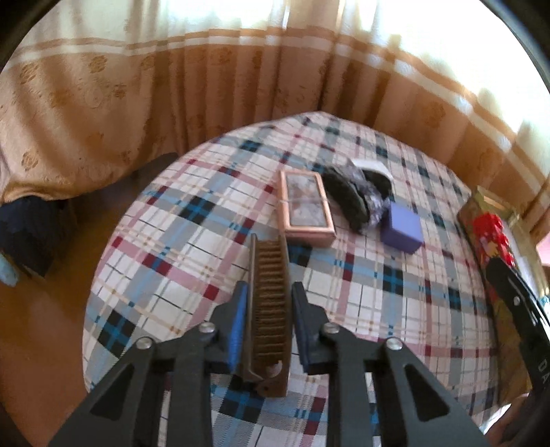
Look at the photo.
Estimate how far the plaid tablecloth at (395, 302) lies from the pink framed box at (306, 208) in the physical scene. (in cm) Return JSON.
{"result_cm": 10.2}
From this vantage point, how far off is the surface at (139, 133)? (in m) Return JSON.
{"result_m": 0.792}
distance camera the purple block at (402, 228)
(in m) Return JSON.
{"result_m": 0.156}
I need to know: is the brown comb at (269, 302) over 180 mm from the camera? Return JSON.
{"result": false}
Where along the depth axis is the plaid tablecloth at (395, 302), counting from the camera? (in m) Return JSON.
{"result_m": 0.134}
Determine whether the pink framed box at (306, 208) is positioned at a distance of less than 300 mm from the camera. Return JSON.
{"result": true}
